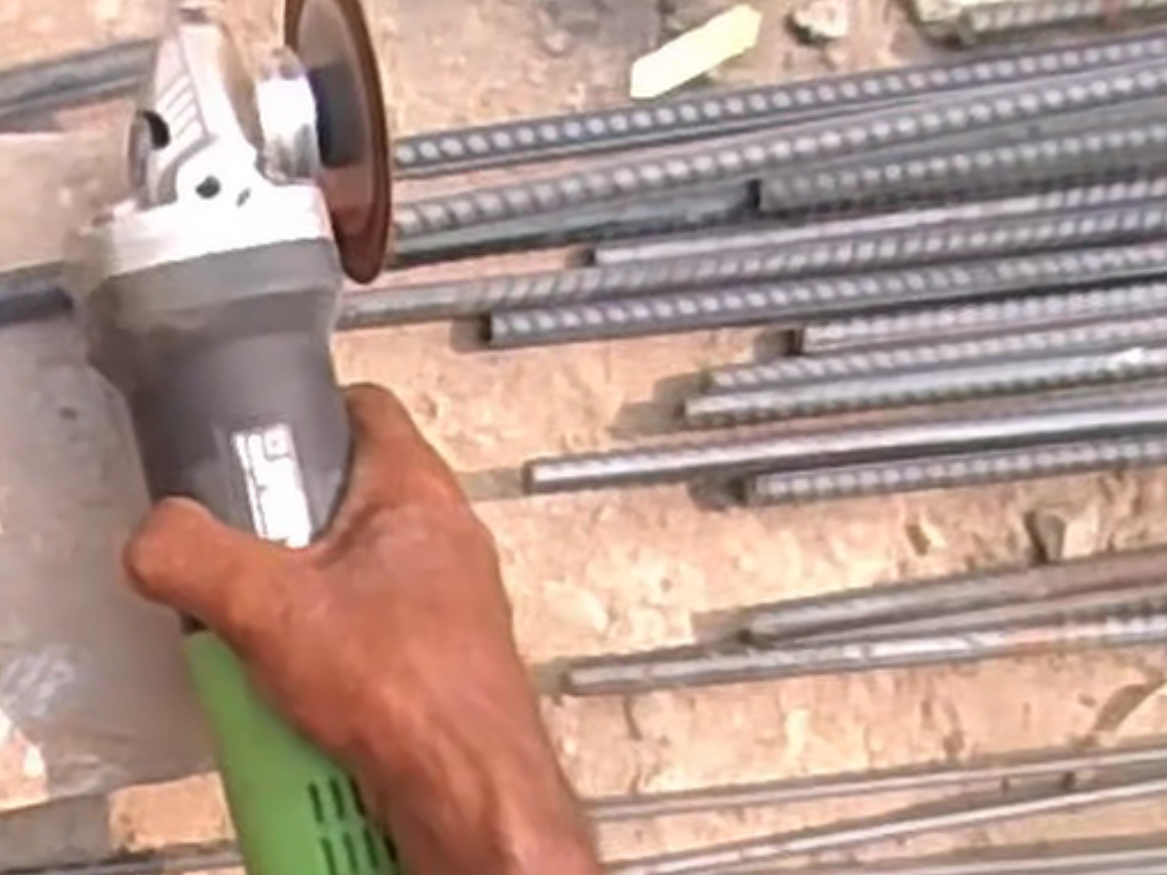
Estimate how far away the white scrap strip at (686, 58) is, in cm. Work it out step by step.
Opposite edges: (627, 90), (761, 19)
Real size ≈ 5.8 cm
Size in pixels = √((761 - 627)² + (90 - 19)²) = 152 px
Focal length ≈ 1760 px
Distance = focal length × real size / size in pixels = 1760 × 5.8 / 152 = 67.2 cm
